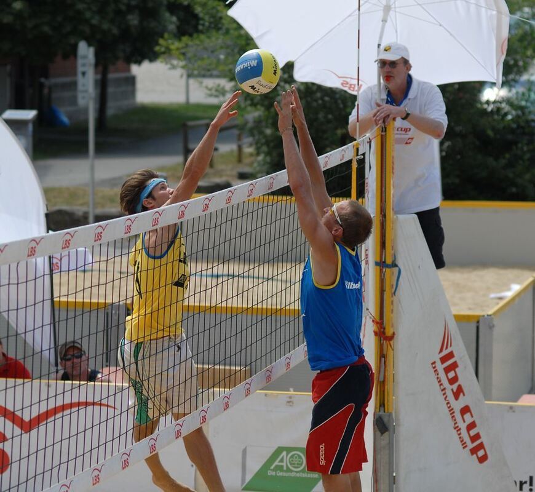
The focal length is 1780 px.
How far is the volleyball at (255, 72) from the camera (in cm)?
963.3
